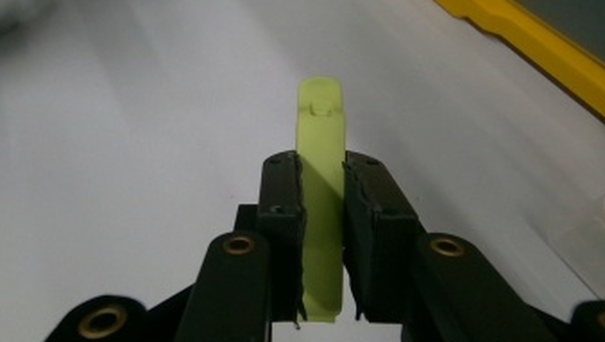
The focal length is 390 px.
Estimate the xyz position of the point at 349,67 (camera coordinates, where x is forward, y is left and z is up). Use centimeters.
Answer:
(25.6, -3.1, 6.9)

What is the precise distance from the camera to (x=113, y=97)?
275 mm

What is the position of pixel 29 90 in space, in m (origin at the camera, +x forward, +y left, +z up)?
(0.290, 0.215, 0.063)

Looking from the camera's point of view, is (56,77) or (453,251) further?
(56,77)

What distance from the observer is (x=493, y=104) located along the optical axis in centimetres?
23.2

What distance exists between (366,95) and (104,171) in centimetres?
17.8

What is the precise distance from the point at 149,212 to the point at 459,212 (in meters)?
0.177

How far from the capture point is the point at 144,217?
234 millimetres

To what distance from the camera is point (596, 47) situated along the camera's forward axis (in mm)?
201

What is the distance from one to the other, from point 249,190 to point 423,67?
0.439 feet

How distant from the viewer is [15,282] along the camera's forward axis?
0.751 feet

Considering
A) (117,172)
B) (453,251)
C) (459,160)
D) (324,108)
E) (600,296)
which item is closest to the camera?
(453,251)

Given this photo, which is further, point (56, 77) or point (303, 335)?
point (56, 77)

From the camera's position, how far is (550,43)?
21.6 cm

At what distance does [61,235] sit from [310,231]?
21.5 cm

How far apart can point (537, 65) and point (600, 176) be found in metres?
0.074

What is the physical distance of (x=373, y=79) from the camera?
0.250m

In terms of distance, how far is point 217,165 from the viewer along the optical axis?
0.241 metres

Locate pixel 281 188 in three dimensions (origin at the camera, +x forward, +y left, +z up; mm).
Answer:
(77, 4, -3)

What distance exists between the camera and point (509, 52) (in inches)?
9.60

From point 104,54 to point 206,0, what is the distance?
0.091m

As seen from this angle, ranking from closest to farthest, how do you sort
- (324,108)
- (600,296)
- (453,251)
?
(453,251), (324,108), (600,296)
